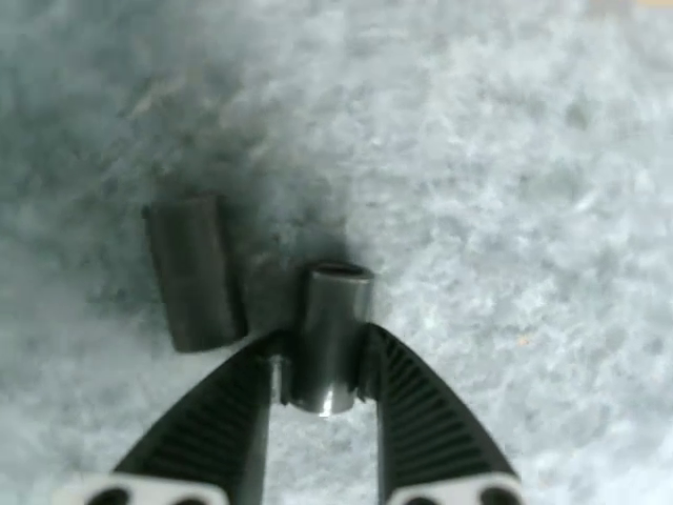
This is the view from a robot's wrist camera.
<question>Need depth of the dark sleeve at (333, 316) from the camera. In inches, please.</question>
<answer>About 4.2 in.</answer>
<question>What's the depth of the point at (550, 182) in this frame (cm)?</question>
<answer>The point at (550, 182) sits about 12.4 cm away.</answer>
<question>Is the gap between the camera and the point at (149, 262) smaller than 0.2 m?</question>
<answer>Yes</answer>
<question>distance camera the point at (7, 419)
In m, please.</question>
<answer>Roughly 0.119 m from the viewpoint.</answer>
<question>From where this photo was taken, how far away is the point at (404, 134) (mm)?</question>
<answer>Looks like 119 mm.</answer>
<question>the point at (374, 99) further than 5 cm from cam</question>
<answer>Yes</answer>
